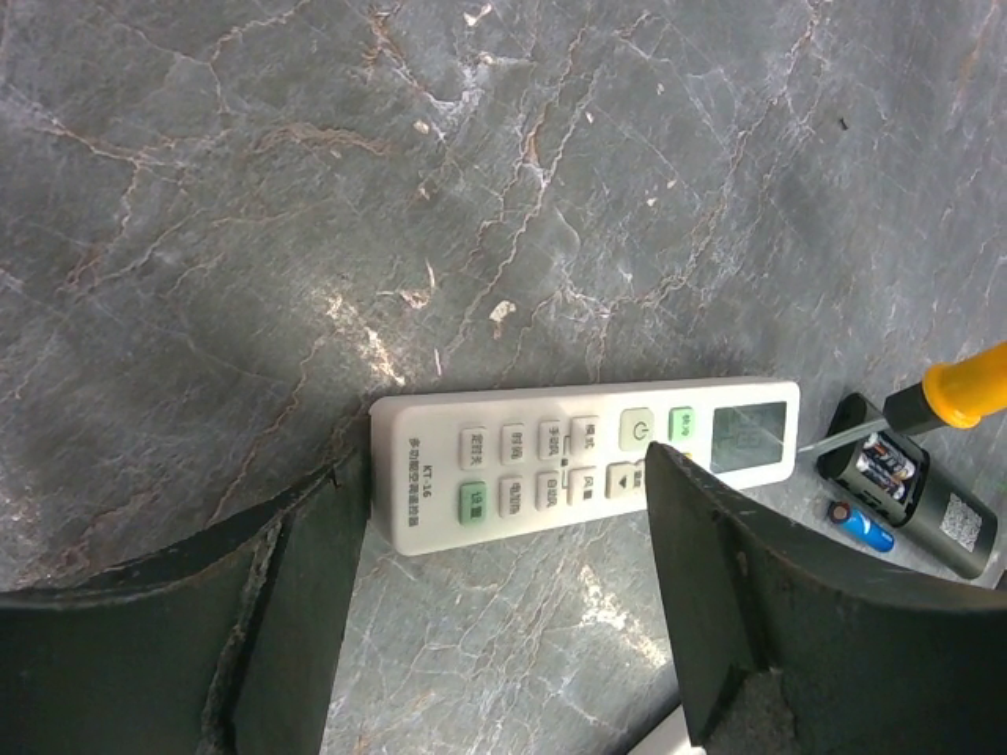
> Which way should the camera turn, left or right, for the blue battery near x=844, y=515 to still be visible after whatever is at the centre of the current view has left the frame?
right
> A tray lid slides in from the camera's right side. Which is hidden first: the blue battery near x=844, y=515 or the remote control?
the blue battery
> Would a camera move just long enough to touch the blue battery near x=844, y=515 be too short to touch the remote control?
no
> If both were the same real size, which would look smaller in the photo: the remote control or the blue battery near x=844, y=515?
the blue battery
